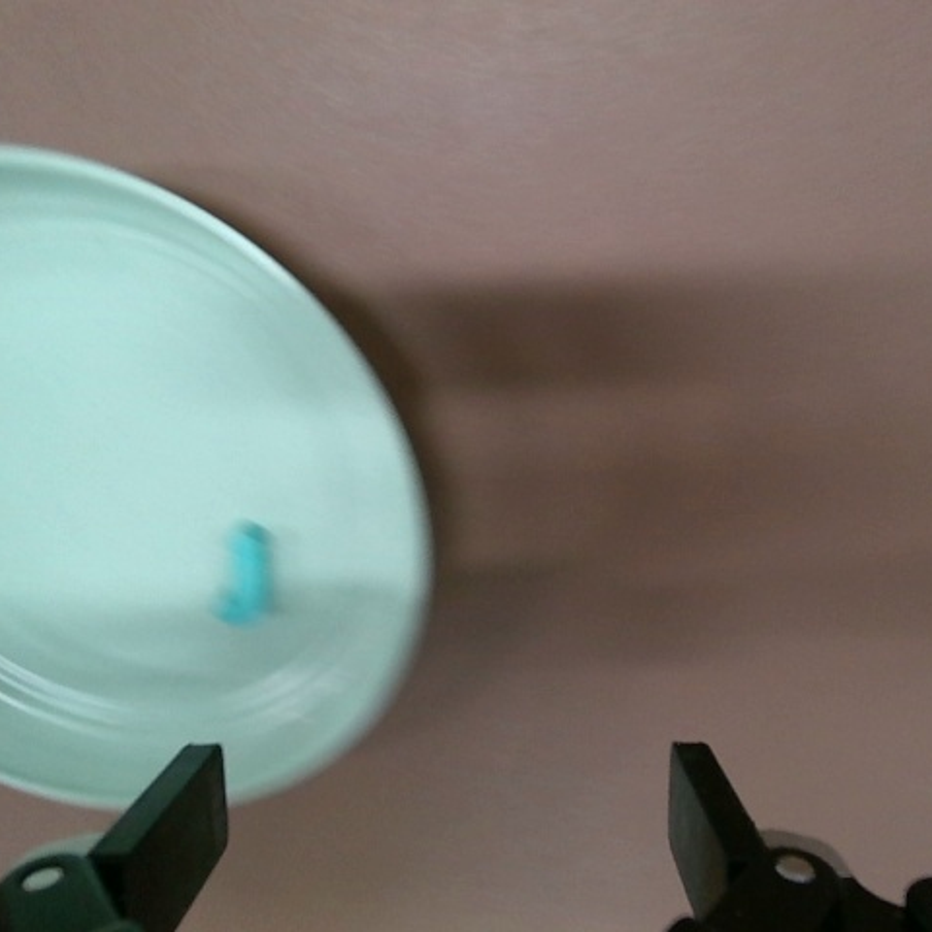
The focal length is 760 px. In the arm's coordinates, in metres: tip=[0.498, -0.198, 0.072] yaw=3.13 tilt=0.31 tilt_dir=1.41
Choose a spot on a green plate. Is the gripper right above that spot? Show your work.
Green plate: pixel (47, 369)
Spot straight below the gripper: (475, 575)
Error right in the picture ~ -0.120 m
Error up in the picture ~ 0.069 m
Picture right, in the arm's axes = (cos(yaw), sin(yaw)) = (cos(3.13), sin(3.13)) = (-1.000, 0.012)
Picture up, in the arm's axes = (-sin(yaw), cos(yaw)) = (-0.012, -1.000)
Move = error right * picture right + error up * picture up = -0.120 * (-1.000, 0.012) + 0.069 * (-0.012, -1.000) = (0.119, -0.070) m
Target = tip + move = (0.498, -0.198) + (0.119, -0.070) = (0.617, -0.268) m
Length of the move = sqrt(0.119**2 + (-0.070)**2) = 0.138 m
Lined up (within 0.02 m)? 0.138 >= 0.02, so no
